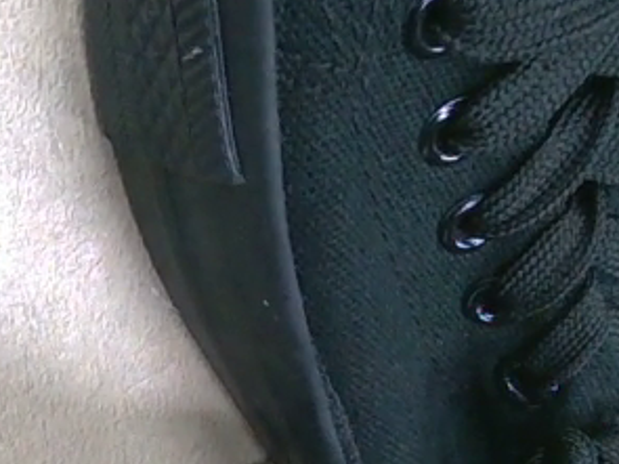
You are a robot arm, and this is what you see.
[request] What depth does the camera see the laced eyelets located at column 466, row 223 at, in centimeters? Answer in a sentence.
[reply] Looking through the camera, the laced eyelets located at column 466, row 223 is about 11.8 centimeters away.
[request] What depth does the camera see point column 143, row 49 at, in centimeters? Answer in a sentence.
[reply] Looking through the camera, point column 143, row 49 is about 10.1 centimeters away.
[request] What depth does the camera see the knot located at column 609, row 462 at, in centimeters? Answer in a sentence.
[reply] Looking through the camera, the knot located at column 609, row 462 is about 14.0 centimeters away.
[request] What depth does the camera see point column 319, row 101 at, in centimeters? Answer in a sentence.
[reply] Looking through the camera, point column 319, row 101 is about 9.9 centimeters away.
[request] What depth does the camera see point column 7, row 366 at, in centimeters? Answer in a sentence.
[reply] Looking through the camera, point column 7, row 366 is about 11.5 centimeters away.
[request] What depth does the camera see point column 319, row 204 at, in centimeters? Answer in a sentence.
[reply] Looking through the camera, point column 319, row 204 is about 10.5 centimeters away.
